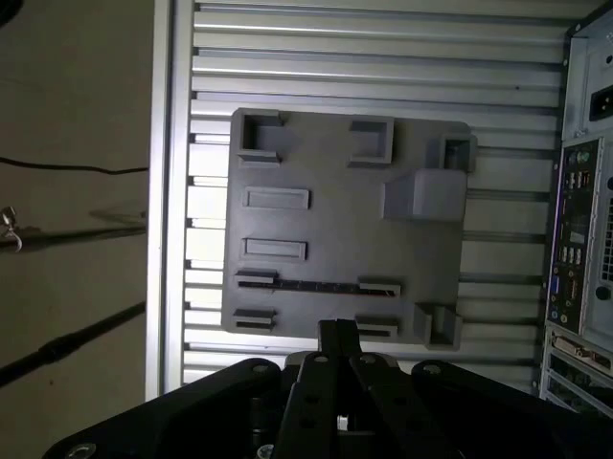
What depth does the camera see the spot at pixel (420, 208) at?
0.209m.
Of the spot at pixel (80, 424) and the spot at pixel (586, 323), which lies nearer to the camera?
The spot at pixel (586, 323).
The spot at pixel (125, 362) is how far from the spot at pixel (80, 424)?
0.253m.
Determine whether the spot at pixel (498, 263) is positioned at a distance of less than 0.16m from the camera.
Nope.
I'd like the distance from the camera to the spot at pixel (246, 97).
0.349m.
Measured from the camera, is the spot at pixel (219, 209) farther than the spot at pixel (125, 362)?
Nope.
